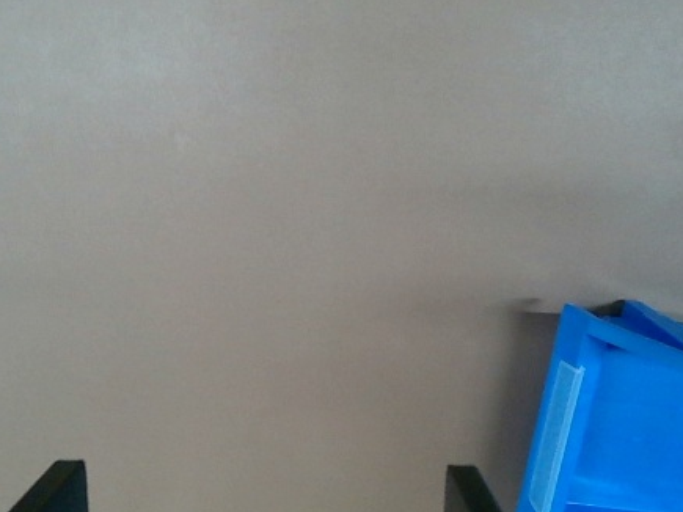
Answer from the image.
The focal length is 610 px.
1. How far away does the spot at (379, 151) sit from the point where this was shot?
0.554 metres
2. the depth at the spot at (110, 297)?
0.583 metres
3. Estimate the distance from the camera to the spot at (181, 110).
0.546 metres
